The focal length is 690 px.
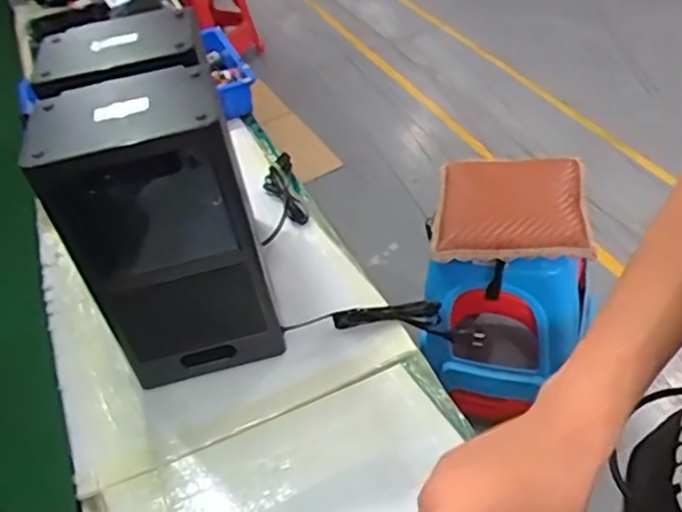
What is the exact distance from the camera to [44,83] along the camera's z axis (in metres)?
0.786

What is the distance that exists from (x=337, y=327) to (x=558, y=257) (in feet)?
1.859

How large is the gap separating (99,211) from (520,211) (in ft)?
2.779

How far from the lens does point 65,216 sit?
70.1cm

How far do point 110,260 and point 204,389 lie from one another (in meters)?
0.230

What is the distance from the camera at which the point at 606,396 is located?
0.374 m

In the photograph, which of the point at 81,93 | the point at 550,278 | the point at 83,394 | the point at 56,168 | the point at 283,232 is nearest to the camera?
the point at 56,168

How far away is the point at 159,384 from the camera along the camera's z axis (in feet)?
2.886

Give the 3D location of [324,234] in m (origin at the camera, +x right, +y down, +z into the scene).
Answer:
(-0.024, -0.032, 1.050)

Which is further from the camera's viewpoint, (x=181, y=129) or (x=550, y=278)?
(x=550, y=278)

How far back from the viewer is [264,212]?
112.9cm

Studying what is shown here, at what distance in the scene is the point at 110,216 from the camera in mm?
712

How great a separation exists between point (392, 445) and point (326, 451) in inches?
3.00

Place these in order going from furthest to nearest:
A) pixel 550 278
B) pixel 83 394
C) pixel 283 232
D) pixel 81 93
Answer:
pixel 550 278 > pixel 283 232 > pixel 83 394 > pixel 81 93

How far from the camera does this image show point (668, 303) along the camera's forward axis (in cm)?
38.2

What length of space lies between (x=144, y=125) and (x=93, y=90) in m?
0.118

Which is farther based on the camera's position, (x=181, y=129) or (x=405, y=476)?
(x=405, y=476)

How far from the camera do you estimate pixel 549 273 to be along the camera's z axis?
1303mm

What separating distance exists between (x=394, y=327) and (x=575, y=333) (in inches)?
25.97

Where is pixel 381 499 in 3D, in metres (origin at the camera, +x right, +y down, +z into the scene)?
(0.043, 0.262, 0.738)

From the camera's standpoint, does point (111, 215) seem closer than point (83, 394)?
Yes

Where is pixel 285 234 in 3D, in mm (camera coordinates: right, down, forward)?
(-85, -33, 1063)

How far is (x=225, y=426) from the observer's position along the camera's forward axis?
829 mm
